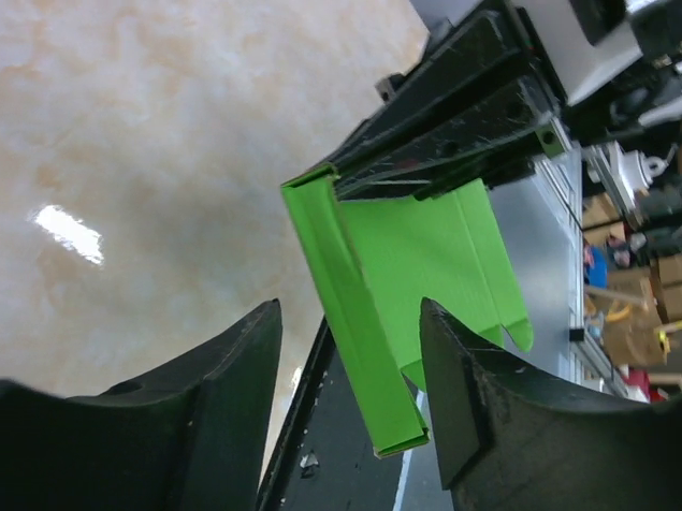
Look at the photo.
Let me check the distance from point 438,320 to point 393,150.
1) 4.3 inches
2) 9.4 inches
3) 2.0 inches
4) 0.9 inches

1)

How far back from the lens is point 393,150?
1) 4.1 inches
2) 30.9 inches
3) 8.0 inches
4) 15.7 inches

3)

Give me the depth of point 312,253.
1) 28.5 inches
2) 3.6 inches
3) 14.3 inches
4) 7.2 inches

4)

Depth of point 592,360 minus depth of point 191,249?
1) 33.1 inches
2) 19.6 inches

2)

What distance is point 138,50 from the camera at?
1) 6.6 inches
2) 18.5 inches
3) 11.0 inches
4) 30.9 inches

3)

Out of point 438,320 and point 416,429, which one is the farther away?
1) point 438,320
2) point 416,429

2)

